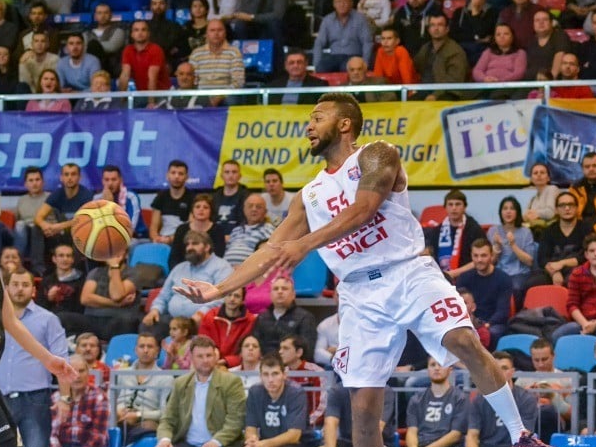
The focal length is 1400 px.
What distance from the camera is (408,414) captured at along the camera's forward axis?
38.4ft

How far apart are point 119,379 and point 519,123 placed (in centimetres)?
533

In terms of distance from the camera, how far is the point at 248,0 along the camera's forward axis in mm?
18454

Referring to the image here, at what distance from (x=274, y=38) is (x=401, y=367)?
6674 mm

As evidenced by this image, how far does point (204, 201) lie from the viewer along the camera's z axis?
14.8m

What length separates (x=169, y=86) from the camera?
1787cm

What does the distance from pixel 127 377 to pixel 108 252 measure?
4.14m

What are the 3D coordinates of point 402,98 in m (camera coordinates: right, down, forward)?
(1.19, -1.42, 15.84)

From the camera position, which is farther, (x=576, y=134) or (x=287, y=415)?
(x=576, y=134)

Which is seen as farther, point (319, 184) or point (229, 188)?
point (229, 188)

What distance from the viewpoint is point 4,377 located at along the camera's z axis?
37.4 feet

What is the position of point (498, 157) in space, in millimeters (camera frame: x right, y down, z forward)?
(2188, -721, 15191)

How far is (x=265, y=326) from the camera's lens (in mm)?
13262

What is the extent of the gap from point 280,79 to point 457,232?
3958mm

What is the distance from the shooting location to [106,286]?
1465 centimetres

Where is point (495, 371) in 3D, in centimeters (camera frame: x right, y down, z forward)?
(104, 78, 734)

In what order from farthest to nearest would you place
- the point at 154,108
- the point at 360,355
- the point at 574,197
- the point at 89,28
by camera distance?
the point at 89,28, the point at 154,108, the point at 574,197, the point at 360,355

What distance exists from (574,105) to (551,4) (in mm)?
2995

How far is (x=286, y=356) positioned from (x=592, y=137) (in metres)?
4.56

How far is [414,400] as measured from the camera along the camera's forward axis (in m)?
11.7

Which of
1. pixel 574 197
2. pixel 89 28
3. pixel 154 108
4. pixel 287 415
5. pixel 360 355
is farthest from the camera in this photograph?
pixel 89 28

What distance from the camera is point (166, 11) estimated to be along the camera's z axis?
743 inches

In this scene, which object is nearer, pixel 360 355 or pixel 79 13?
pixel 360 355
